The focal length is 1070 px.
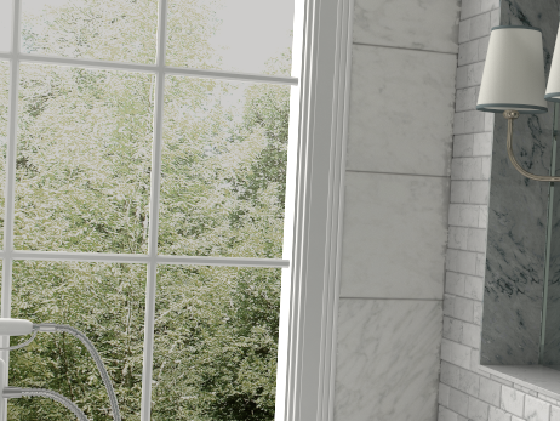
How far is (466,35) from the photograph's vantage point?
3112mm

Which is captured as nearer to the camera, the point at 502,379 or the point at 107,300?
the point at 502,379

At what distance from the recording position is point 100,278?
26.2 ft

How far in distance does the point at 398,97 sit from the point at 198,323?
5275 millimetres

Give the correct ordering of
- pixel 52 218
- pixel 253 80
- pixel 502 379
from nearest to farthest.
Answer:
pixel 502 379, pixel 253 80, pixel 52 218

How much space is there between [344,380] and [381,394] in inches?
4.8

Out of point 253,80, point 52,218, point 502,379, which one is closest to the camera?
point 502,379

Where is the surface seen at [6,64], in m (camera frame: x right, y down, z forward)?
(-1.93, -1.03, 7.79)

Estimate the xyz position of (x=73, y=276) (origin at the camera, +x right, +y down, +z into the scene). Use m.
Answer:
(-1.50, 0.48, 7.94)

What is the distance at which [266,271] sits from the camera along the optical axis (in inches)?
326

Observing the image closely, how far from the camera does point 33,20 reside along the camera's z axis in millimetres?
7828

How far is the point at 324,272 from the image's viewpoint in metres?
3.08

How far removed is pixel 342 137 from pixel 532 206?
574mm

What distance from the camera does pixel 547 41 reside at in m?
2.93

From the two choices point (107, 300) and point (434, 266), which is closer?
point (434, 266)

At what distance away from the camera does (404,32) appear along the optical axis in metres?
3.12

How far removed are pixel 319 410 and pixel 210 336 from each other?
5.17m

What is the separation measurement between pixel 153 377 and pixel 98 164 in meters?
1.64

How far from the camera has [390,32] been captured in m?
3.11

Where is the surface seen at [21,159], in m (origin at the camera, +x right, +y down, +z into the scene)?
(-1.84, -0.36, 7.83)

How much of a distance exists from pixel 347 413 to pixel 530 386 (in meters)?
0.67

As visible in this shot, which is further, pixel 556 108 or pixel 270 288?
pixel 270 288

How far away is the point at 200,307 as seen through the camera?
8.17 metres
